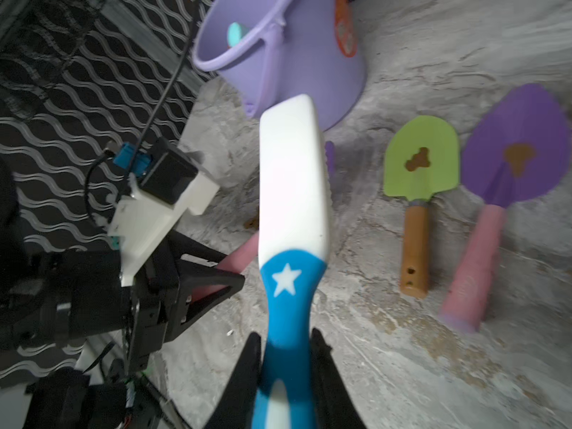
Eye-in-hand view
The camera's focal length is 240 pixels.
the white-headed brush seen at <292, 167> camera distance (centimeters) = 11.7
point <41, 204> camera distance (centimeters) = 54.3
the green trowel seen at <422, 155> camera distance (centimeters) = 27.1
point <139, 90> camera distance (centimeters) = 69.8
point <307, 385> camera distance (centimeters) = 6.9
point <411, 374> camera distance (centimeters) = 21.5
